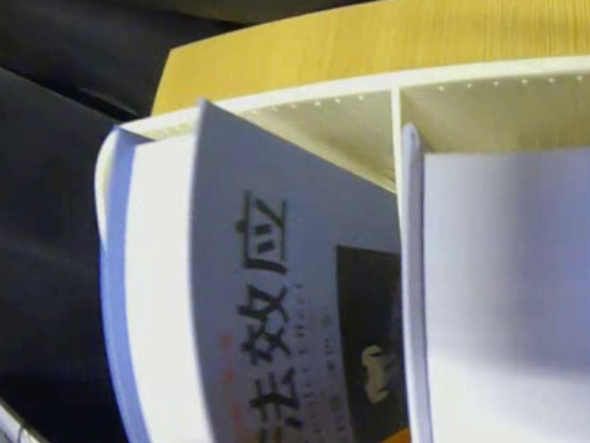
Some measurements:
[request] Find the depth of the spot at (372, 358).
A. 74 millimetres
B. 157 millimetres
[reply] B.
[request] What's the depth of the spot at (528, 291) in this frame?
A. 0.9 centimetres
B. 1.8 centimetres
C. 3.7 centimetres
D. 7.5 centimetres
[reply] D.
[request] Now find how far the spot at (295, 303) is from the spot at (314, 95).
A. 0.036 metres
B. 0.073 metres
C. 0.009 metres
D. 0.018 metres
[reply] B.
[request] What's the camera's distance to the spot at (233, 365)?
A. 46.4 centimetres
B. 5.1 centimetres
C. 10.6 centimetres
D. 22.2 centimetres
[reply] C.
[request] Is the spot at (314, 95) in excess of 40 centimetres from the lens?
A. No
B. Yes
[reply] A.
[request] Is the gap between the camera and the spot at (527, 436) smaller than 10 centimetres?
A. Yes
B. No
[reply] A.
